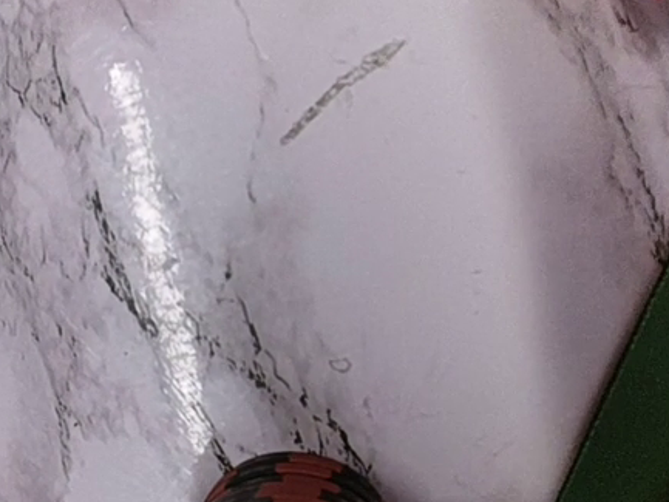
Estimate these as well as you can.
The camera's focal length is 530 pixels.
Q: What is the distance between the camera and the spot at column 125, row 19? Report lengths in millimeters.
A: 92
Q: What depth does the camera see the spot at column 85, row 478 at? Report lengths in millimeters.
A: 99
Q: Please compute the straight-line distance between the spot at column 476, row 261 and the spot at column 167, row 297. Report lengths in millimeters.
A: 57
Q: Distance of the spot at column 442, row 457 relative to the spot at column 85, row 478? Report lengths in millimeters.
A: 75
